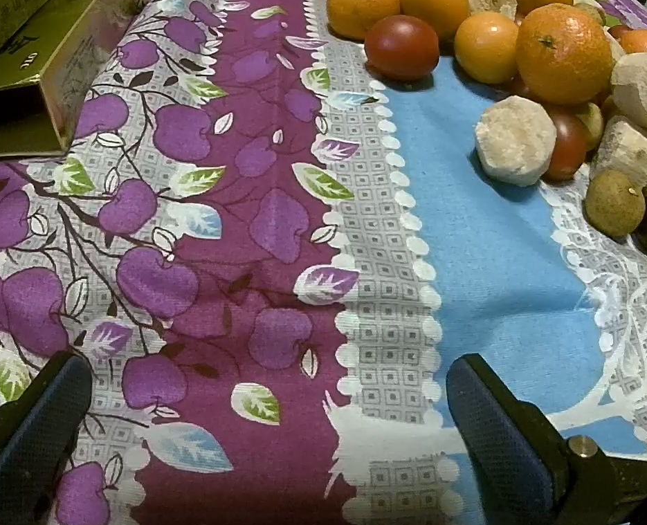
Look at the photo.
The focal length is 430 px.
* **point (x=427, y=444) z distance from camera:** 93 millimetres
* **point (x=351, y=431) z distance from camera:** 94 millimetres
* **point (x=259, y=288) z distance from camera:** 108 millimetres
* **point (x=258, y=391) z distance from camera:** 97 millimetres
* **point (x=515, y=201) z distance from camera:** 142 millimetres
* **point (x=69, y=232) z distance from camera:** 105 millimetres
